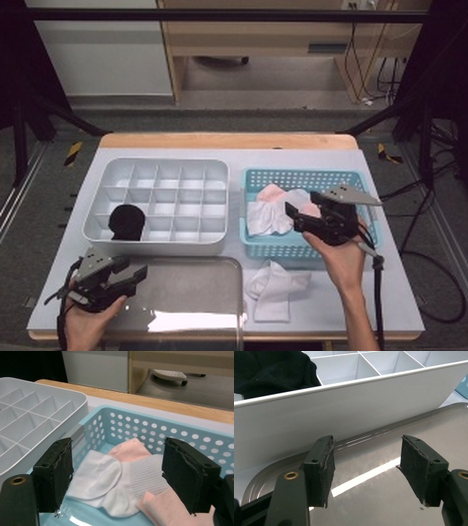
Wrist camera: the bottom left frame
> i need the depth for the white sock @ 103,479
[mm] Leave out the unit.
245
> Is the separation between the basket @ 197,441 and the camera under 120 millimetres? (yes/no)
No
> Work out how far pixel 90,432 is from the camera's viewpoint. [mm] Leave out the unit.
264
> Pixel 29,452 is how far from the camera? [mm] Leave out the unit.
211
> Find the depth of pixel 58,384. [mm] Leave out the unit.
597
